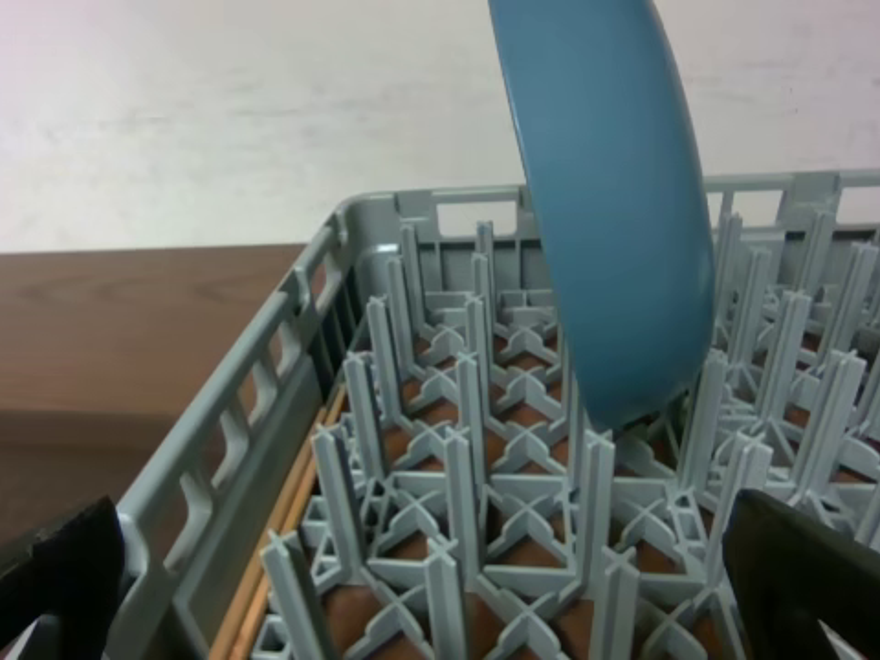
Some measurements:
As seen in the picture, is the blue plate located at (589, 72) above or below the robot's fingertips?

above

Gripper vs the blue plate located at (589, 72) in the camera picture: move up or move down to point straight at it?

up

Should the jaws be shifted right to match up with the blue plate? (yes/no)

yes

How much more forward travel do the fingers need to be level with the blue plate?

approx. 108 millimetres

